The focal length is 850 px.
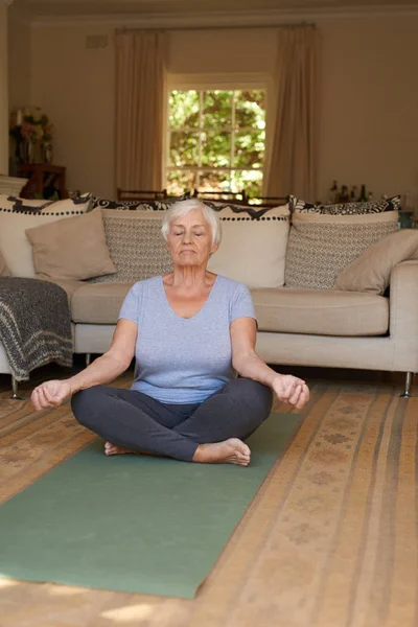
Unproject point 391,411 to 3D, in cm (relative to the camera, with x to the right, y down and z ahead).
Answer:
(76, 41, 355)

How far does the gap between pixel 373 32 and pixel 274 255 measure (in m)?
5.02

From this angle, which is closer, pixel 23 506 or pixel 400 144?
pixel 23 506

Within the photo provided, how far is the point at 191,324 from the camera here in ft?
8.70

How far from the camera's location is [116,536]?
1918 mm

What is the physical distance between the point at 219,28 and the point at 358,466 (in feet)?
24.2

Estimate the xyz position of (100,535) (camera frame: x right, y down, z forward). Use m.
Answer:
(-0.25, 0.50, 1.92)

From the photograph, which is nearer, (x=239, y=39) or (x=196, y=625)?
(x=196, y=625)

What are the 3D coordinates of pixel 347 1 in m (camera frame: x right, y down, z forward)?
(1.36, -3.07, 8.38)

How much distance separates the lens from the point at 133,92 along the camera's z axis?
930 centimetres

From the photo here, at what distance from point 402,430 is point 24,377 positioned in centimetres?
154

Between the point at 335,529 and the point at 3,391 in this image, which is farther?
the point at 3,391

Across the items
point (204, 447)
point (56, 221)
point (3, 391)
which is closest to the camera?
point (204, 447)

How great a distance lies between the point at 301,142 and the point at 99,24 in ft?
8.67

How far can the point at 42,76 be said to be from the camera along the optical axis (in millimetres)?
9656

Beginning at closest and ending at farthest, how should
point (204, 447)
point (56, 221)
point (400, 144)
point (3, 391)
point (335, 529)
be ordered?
1. point (335, 529)
2. point (204, 447)
3. point (3, 391)
4. point (56, 221)
5. point (400, 144)

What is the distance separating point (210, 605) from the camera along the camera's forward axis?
157 centimetres

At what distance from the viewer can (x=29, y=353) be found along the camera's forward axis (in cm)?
362

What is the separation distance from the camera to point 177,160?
376 inches

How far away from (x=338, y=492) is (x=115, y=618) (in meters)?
0.97

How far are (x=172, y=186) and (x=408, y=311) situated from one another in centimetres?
606

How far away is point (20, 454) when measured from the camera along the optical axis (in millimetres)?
2676

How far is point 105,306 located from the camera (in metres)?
4.19
